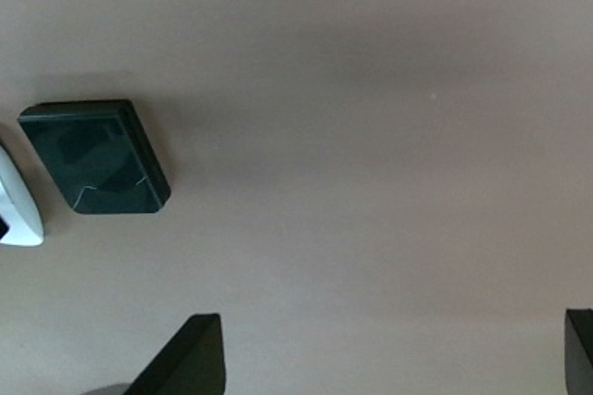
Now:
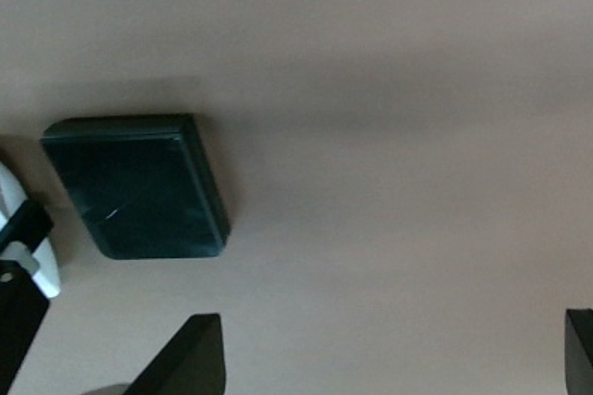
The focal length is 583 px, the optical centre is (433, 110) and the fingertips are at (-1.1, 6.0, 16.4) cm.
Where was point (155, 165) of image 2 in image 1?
[103, 140]
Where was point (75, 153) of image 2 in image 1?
[44, 131]
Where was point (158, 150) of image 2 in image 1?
[104, 128]
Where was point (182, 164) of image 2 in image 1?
[123, 139]
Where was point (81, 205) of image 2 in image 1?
[54, 172]
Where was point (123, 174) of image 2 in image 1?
[80, 147]
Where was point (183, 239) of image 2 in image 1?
[131, 199]
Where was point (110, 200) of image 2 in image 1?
[73, 169]
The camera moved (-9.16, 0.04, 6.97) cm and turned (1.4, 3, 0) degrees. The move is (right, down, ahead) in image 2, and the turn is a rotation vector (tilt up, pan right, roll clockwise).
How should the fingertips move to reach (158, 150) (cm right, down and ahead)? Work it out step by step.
Match in image 1: (104, 128)
Lens distortion: small
Corrected for the turn = (104, 128) rotated by (-1.4, -3, 0) degrees = (62, 143)
Parallax in x = 62 − 158 = -96 px
Pixels from centre = 62 − 433 = -371 px
Depth = (focal length × move right − pixels from centre × move ahead) / parallax = (583 × (-9.16) − (-371) × 6.97) / (-96) = (-5340.28 − (-2585.87)) / (-96) = -2754.41 / (-96) = 28.7 cm
Right of the camera = (x − centre x) × depth / focal length = (158 − 433) × 28.7 / 583 = -13.5 cm
Down from the camera = (y − centre y) × depth / focal length = (150 − 110) × 28.7 / 583 = 2.0 cm
Offset = (right, down, depth) − fingertips = (-13.5, 2.0, 28.7) − (-1.1, 6.0, 16.4) = (-12.4, -4.0, 12.3) cm
Between the fingers? no
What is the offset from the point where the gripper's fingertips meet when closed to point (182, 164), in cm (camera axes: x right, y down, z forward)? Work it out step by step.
Match in image 1: (123, 139)
Lens distortion: small
Corrected for the turn = (123, 139) rotated by (-1.4, -3, 0) degrees = (82, 154)
Parallax in x = 82 − 182 = -100 px
Pixels from centre = 82 − 433 = -351 px
Depth = (focal length × move right − pixels from centre × move ahead) / parallax = (583 × (-9.16) − (-351) × 6.97) / (-100) = (-5340.28 − (-2446.47)) / (-100) = -2893.81 / (-100) = 28.9 cm
Right of the camera = (x − centre x) × depth / focal length = (182 − 433) × 28.9 / 583 = -12.4 cm
Down from the camera = (y − centre y) × depth / focal length = (164 − 110) × 28.9 / 583 = 2.7 cm
Offset = (right, down, depth) − fingertips = (-12.4, 2.7, 28.9) − (-1.1, 6.0, 16.4) = (-11.3, -3.3, 12.5) cm
Between the fingers? no
